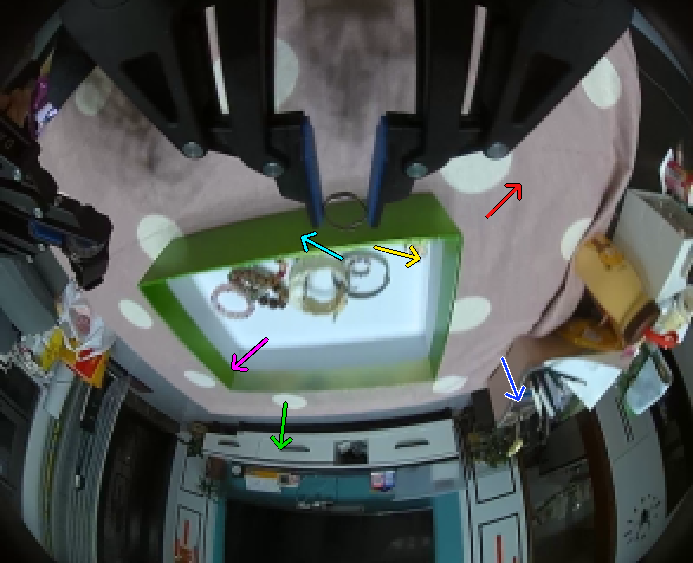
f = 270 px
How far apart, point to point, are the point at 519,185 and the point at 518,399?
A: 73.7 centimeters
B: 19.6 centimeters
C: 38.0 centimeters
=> C
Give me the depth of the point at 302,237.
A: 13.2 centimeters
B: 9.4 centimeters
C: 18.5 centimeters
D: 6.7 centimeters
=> C
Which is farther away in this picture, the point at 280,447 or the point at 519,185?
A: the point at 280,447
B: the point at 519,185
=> A
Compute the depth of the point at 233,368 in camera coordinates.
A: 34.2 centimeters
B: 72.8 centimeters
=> A
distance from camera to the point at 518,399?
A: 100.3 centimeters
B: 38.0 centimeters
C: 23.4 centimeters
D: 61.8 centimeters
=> B
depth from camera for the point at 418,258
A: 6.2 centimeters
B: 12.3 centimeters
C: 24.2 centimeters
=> C
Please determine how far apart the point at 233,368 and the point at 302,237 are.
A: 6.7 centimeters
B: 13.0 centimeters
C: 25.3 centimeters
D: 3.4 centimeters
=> C
